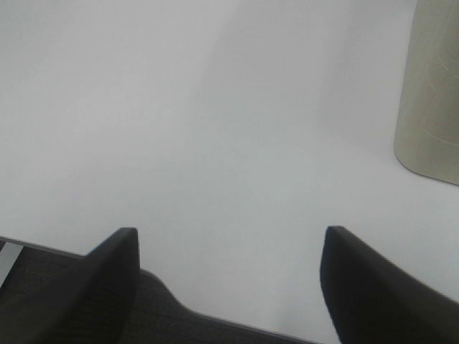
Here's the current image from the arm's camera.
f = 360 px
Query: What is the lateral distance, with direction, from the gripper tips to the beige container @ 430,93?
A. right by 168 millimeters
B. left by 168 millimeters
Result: A.
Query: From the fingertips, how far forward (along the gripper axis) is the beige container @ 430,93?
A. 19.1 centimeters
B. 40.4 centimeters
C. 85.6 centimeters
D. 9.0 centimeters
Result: A.
